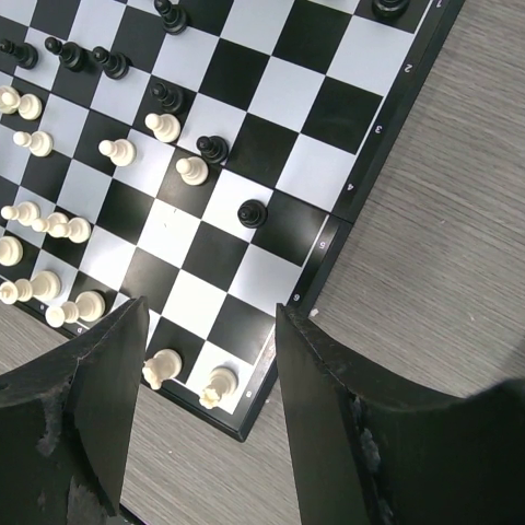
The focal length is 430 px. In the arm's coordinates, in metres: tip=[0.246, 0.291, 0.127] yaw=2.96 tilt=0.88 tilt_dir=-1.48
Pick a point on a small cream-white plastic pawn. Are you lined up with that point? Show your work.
Small cream-white plastic pawn: pixel (165, 126)
Going straight down, the gripper lands at: (265, 289)
Error right in the image ≈ -0.053 m
Error up in the image ≈ 0.089 m
Image right, in the arm's axes = (cos(yaw), sin(yaw)) = (cos(2.96), sin(2.96)) = (-0.984, 0.181)
Image up, in the arm's axes = (-sin(yaw), cos(yaw)) = (-0.181, -0.984)
Move = error right · image right + error up · image up = -0.053 · (-0.984, 0.181) + 0.089 · (-0.181, -0.984) = (0.036, -0.097) m
Goal = tip + move = (0.246, 0.291) + (0.036, -0.097) = (0.282, 0.194) m
Length of the move = √(0.036² + (-0.097)²) = 0.103 m
Lined up (within 0.02 m)? 0.103 ≥ 0.02, so no
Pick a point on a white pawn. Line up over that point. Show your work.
White pawn: pixel (119, 150)
Going straight down, the gripper lands at: (265, 289)
Error right in the image ≈ -0.082 m
Error up in the image ≈ 0.077 m
Image right, in the arm's axes = (cos(yaw), sin(yaw)) = (cos(2.96), sin(2.96)) = (-0.984, 0.181)
Image up, in the arm's axes = (-sin(yaw), cos(yaw)) = (-0.181, -0.984)
Move = error right · image right + error up · image up = -0.082 · (-0.984, 0.181) + 0.077 · (-0.181, -0.984) = (0.067, -0.091) m
Goal = tip + move = (0.246, 0.291) + (0.067, -0.091) = (0.313, 0.200) m
Length of the move = √(0.067² + (-0.091)²) = 0.113 m
Lined up already (within 0.02 m)? 0.113 ≥ 0.02, so no
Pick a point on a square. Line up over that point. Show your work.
Square: pixel (195, 301)
Going straight down, the gripper lands at: (265, 289)
Error right in the image ≈ -0.041 m
Error up in the image ≈ -0.009 m
Image right, in the arm's axes = (cos(yaw), sin(yaw)) = (cos(2.96), sin(2.96)) = (-0.984, 0.181)
Image up, in the arm's axes = (-sin(yaw), cos(yaw)) = (-0.181, -0.984)
Move = error right · image right + error up · image up = -0.041 · (-0.984, 0.181) + (-0.009) · (-0.181, -0.984) = (0.042, 0.001) m
Goal = tip + move = (0.246, 0.291) + (0.042, 0.001) = (0.288, 0.292) m
Length of the move = √(0.042² + 0.001²) = 0.042 m
Lined up already (within 0.02 m)? 0.042 ≥ 0.02, so no
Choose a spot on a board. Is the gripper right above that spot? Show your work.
Board: pixel (306, 84)
Going straight down, the gripper lands at: (265, 289)
Error right in the image ≈ 0.022 m
Error up in the image ≈ 0.108 m
Image right, in the arm's axes = (cos(yaw), sin(yaw)) = (cos(2.96), sin(2.96)) = (-0.984, 0.181)
Image up, in the arm's axes = (-sin(yaw), cos(yaw)) = (-0.181, -0.984)
Move = error right · image right + error up · image up = 0.022 · (-0.984, 0.181) + 0.108 · (-0.181, -0.984) = (-0.041, -0.102) m
Goal = tip + move = (0.246, 0.291) + (-0.041, -0.102) = (0.205, 0.189) m
Length of the move = √((-0.041)² + (-0.102)²) = 0.110 m
Lined up (within 0.02 m)? 0.110 ≥ 0.02, so no
